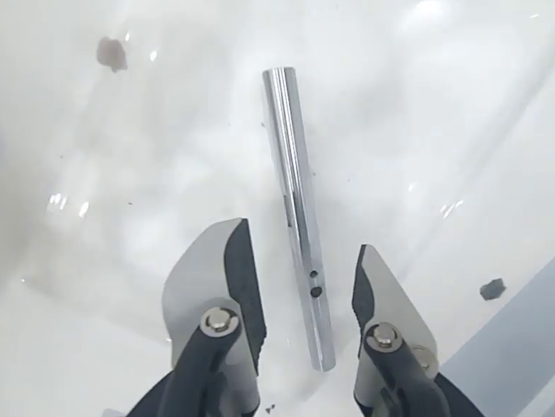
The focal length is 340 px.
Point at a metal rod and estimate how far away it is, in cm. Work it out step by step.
Pixel: (297, 209)
Endpoints: (276, 68), (325, 370)
Span in the image = √((325 - 276)² + (370 - 68)²) = 306 px
True span ≈ 16.7 cm
Depth = focal length · true span / span in the image = 340 · 16.7 / 306 = 18.6 cm
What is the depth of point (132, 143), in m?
0.156
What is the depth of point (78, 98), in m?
0.145
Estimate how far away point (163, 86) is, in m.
0.150
